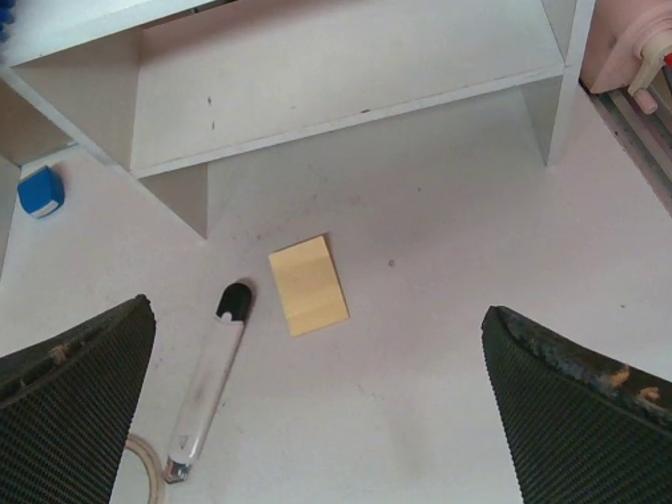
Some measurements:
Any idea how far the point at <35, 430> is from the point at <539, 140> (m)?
around 0.435 metres
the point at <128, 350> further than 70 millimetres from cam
yes
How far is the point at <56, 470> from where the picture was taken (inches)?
around 3.8 inches
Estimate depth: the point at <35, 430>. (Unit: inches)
around 3.5 inches
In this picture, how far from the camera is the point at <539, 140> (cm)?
around 44.1 centimetres
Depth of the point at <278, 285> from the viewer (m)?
around 0.453 metres
